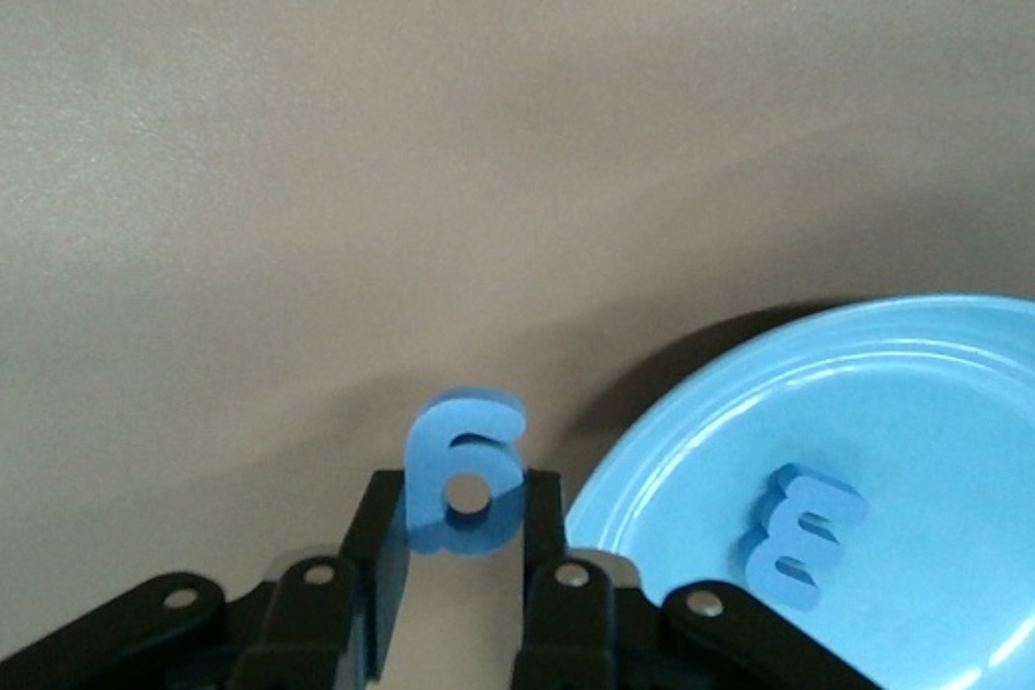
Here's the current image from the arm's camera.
Before I pick it up, is the blue curled letter at column 463, row 433 wider than 1.7 in? Answer yes or no.
no
